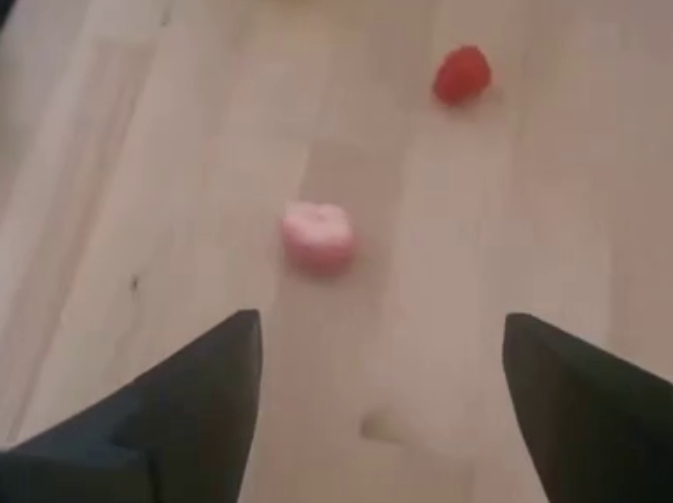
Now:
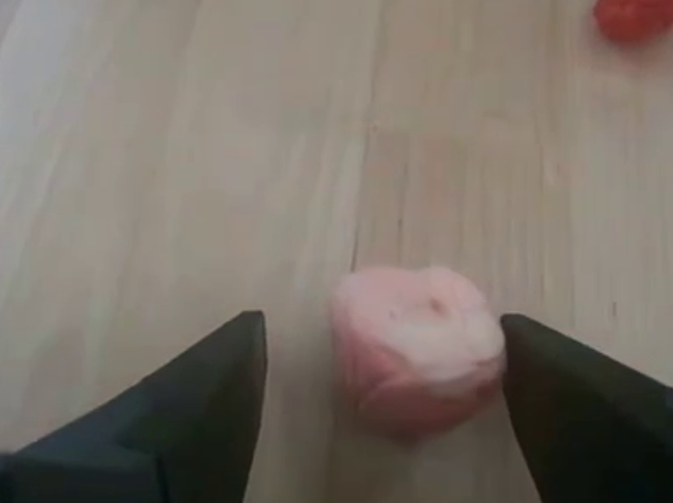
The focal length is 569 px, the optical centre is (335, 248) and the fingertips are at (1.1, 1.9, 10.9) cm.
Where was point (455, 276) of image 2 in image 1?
[335, 208]
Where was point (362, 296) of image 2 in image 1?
[292, 212]
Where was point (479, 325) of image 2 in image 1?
[339, 225]
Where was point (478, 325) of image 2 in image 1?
[338, 225]
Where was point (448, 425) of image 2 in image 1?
[333, 272]
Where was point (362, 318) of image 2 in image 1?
[290, 219]
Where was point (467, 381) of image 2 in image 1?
[326, 243]
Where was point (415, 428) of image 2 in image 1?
[316, 271]
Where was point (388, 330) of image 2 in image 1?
[299, 223]
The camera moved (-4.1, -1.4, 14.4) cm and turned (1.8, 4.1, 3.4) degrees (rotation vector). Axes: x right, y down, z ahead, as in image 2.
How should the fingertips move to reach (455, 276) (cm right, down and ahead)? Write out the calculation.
In image 1: (335, 208)
Lens distortion: small
Corrected for the turn = (335, 208) rotated by (-1.8, -4.1, -3.4) degrees = (292, 227)
Parallax in x = 292 − 455 = -163 px
Pixels from centre = 292 − 335 = -43 px
Depth = (focal length × move right − pixels from centre × move ahead) / parallax = (569 × (-4.1) − (-43) × 14.4) / (-163) = (-2332.9 − (-619.2)) / (-163) = -1713.7 / (-163) = 10.5 cm
Right of the camera = (x − centre x) × depth / focal length = (455 − 335) × 10.5 / 569 = 2.2 cm
Down from the camera = (y − centre y) × depth / focal length = (276 − 248) × 10.5 / 569 = 0.5 cm
From the fingertips = (right, down, depth) − fingertips = (2.2, 0.5, 10.5) − (1.1, 1.9, 10.9) = (1.1, -1.4, -0.4) cm
Between the fingers? maybe
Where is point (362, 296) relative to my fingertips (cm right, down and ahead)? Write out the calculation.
In image 1: (292, 212)
Lens distortion: small
Corrected for the turn = (292, 212) rotated by (-1.8, -4.1, -3.4) degrees = (249, 234)
Parallax in x = 249 − 362 = -113 px
Pixels from centre = 249 − 335 = -86 px
Depth = (focal length × move right − pixels from centre × move ahead) / parallax = (569 × (-4.1) − (-86) × 14.4) / (-113) = (-2332.9 − (-1238.4)) / (-113) = -1094.5 / (-113) = 9.7 cm
Right of the camera = (x − centre x) × depth / focal length = (362 − 335) × 9.7 / 569 = 0.5 cm
Down from the camera = (y − centre y) × depth / focal length = (296 − 248) × 9.7 / 569 = 0.8 cm
From the fingertips = (right, down, depth) − fingertips = (0.5, 0.8, 9.7) − (1.1, 1.9, 10.9) = (-0.6, -1.1, -1.2) cm
Between the fingers? maybe
